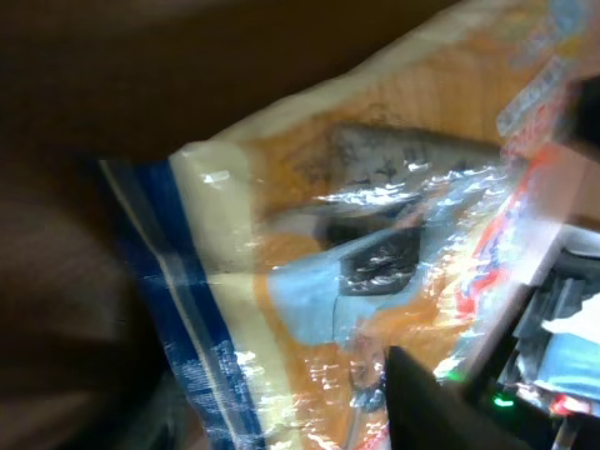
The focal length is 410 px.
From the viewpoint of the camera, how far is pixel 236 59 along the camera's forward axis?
81mm

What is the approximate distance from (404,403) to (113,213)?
60mm

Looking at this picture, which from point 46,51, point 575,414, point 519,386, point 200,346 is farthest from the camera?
point 519,386

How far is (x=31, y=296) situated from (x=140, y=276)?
0.02 meters

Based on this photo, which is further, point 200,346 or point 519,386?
point 519,386

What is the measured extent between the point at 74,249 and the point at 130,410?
0.093 ft

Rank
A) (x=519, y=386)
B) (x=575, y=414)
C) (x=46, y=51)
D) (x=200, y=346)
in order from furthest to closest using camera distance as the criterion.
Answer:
1. (x=519, y=386)
2. (x=575, y=414)
3. (x=200, y=346)
4. (x=46, y=51)

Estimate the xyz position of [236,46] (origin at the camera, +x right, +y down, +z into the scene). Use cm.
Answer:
(-1.3, -3.5, 8.0)

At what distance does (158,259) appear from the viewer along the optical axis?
75 mm

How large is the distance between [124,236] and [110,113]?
2.2 cm

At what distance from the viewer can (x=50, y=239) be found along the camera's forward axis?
6.4cm

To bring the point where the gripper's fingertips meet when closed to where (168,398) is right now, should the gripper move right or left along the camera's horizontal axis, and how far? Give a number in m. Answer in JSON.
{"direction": "left", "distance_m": 0.019}

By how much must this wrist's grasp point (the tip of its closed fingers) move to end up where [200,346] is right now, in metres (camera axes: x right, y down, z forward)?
(-0.016, -0.009, -0.013)

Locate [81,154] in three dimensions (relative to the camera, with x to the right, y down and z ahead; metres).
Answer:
(-0.035, -0.011, 0.063)

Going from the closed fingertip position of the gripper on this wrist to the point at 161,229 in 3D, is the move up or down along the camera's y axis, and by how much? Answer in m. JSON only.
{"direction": "up", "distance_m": 0.033}

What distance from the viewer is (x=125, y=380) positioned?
3.32 inches

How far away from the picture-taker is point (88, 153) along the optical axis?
6.4 cm

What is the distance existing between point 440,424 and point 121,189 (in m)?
0.06

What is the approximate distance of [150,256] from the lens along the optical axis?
0.07m

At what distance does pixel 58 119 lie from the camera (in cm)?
5.9

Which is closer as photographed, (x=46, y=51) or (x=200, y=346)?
(x=46, y=51)

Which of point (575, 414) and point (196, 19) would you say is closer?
point (196, 19)

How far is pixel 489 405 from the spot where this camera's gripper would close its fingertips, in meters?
0.47

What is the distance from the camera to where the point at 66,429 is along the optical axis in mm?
77

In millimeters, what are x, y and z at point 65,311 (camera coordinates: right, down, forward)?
(-41, 15, 70)

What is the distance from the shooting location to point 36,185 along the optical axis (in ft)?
0.20
